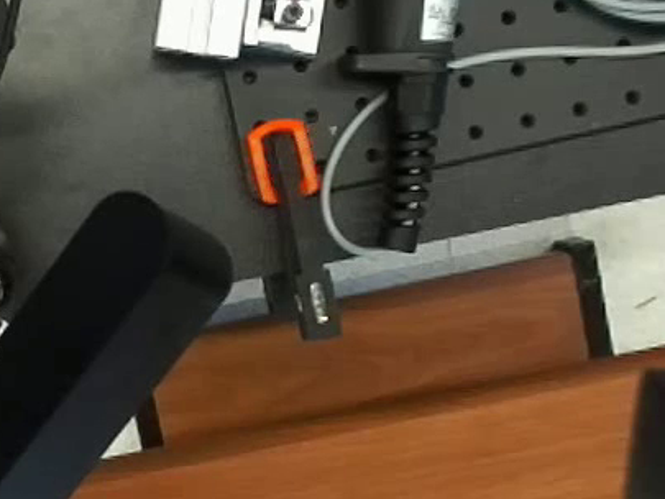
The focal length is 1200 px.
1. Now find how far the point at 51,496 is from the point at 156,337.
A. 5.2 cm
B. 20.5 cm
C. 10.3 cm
A
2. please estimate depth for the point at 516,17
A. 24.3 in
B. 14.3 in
A
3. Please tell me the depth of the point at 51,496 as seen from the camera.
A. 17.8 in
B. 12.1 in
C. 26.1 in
B
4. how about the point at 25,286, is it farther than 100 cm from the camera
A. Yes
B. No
B
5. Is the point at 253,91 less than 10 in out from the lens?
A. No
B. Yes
A
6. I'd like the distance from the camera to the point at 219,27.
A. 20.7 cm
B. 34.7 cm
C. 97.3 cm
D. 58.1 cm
D
